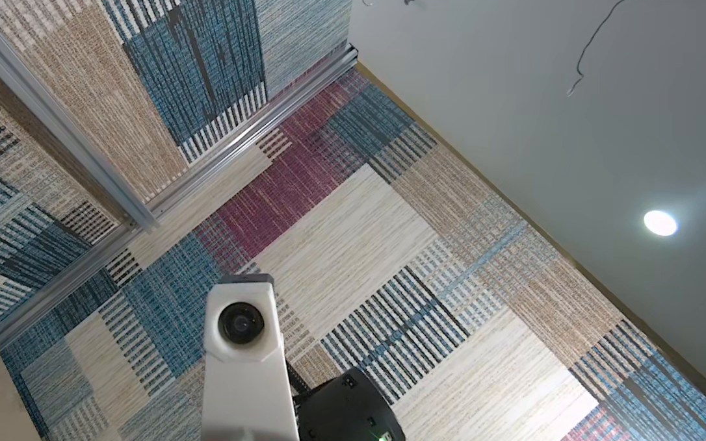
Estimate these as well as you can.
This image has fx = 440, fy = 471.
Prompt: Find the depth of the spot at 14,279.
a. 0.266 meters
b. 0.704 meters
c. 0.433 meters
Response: b

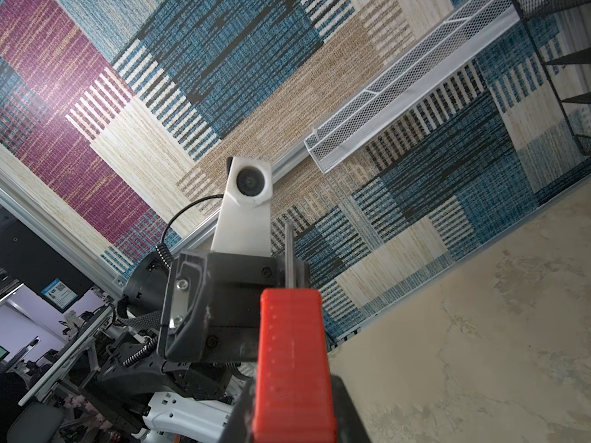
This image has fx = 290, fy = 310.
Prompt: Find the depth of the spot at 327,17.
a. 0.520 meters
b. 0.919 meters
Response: a

